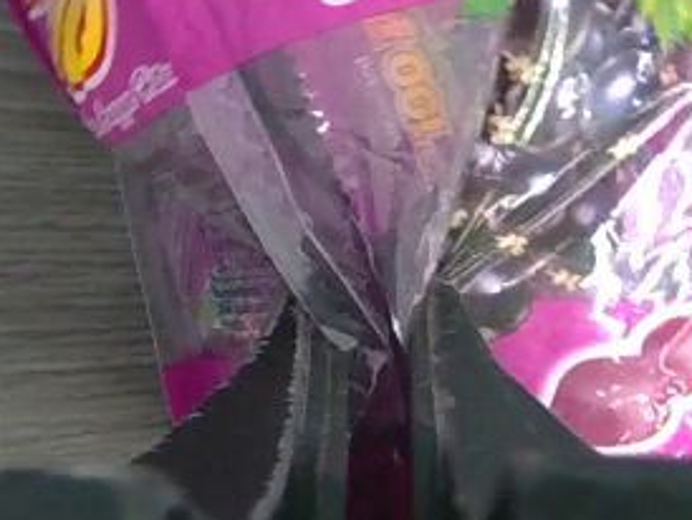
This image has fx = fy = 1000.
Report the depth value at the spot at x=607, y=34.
14.6cm
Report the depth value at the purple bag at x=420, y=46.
13.0cm
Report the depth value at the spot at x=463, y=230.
14.0cm
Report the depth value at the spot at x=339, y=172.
12.4cm
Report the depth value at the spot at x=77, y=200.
19.1cm
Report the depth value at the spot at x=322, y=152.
12.4cm
